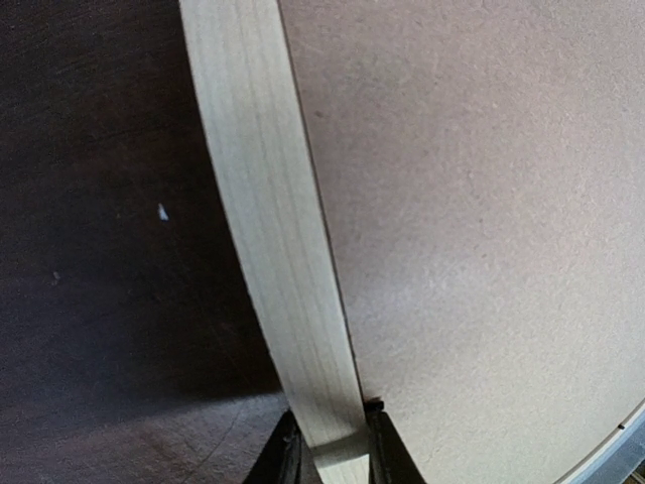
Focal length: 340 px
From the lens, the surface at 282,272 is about 7.1 cm away.
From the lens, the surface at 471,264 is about 9.4 cm away.
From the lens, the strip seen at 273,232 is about 6.7 cm away.
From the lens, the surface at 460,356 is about 10.3 cm away.
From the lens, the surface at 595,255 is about 11.4 cm away.
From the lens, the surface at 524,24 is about 7.7 cm away.
